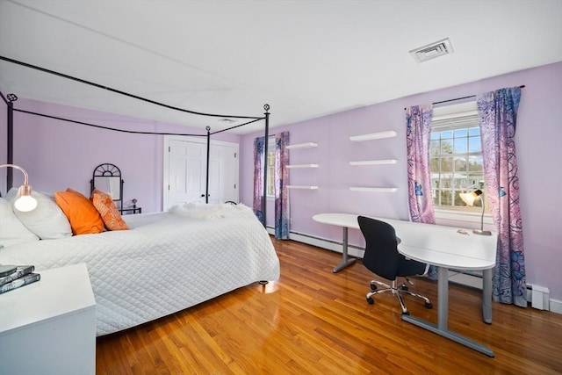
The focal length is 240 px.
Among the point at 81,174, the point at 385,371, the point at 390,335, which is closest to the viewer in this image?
the point at 385,371

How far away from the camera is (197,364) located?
1.59 metres

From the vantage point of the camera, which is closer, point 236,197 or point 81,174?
point 81,174

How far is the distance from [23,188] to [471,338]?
3127 mm

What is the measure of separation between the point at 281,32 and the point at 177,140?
362 cm

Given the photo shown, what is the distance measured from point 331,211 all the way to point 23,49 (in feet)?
13.5

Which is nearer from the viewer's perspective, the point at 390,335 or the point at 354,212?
the point at 390,335

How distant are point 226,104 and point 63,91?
2058 millimetres

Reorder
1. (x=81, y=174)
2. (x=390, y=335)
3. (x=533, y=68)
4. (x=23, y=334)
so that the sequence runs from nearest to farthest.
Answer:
(x=23, y=334) < (x=390, y=335) < (x=533, y=68) < (x=81, y=174)

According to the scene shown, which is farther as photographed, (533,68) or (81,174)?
(81,174)

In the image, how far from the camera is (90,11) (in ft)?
5.35

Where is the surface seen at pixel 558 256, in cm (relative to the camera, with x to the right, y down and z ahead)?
(269, 67, 229)

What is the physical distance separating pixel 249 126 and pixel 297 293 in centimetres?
353

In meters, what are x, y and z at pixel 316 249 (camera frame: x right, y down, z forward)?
(0.63, 1.11, 4.19)

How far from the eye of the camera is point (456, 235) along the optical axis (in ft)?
7.89

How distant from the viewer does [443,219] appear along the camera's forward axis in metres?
2.98

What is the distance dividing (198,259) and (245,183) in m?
3.79

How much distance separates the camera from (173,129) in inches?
188

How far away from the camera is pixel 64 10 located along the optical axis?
163cm

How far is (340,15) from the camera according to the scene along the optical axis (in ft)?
5.46

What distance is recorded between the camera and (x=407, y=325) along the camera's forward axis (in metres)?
2.04

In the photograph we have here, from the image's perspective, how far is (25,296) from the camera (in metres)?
1.03

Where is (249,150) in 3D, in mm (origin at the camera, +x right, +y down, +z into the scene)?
(-756, -894, 5719)
